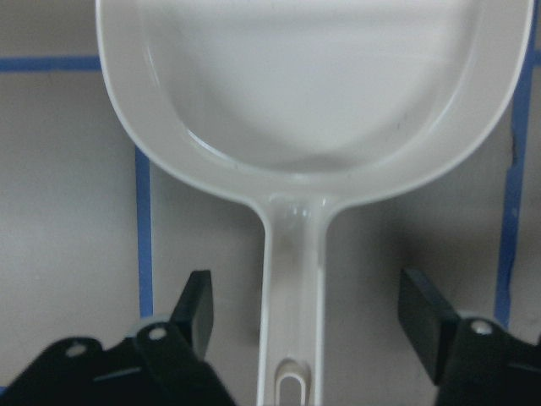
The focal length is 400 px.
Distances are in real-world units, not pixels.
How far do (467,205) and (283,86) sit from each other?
0.134 meters

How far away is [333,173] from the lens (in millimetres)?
231

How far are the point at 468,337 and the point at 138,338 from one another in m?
0.085

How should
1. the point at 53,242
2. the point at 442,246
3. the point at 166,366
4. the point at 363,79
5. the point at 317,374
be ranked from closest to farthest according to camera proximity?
the point at 166,366, the point at 317,374, the point at 363,79, the point at 442,246, the point at 53,242

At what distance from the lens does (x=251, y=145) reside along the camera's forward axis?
0.235 m

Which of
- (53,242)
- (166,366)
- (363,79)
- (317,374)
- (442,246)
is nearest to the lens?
(166,366)

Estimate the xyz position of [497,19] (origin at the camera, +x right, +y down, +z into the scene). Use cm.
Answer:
(11.2, -9.3, 20.0)

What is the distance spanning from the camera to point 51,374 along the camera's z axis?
3.54 inches

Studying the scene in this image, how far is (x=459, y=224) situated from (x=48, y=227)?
0.881 feet

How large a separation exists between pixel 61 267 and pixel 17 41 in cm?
15.2

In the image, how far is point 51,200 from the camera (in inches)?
10.47

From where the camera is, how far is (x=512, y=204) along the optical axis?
24.1 centimetres

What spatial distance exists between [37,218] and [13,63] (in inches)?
4.09

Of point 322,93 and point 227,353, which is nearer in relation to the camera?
point 322,93

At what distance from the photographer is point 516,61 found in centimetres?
19.0

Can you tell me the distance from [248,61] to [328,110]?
2.14 inches

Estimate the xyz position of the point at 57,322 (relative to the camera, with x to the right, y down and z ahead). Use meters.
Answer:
(-0.151, 0.084, 0.272)

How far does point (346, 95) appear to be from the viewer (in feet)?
0.743

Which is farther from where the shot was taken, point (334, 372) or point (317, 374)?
point (334, 372)

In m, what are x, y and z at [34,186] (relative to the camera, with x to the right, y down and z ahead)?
(-0.164, -0.010, 0.266)

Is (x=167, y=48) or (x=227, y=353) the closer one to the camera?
(x=167, y=48)

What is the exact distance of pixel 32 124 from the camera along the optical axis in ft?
0.863

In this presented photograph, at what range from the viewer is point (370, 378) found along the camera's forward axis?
0.257m
